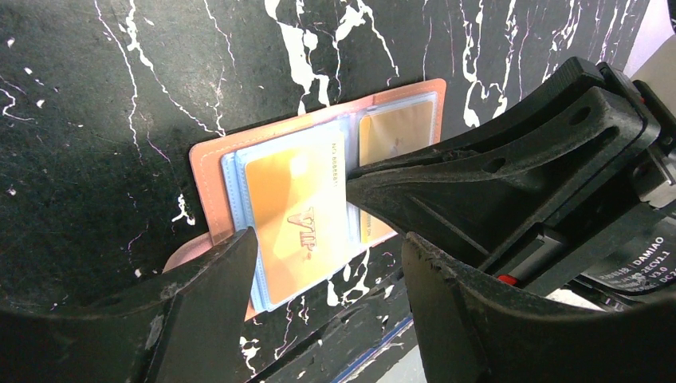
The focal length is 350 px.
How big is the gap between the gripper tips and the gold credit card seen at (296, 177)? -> 3.4 centimetres
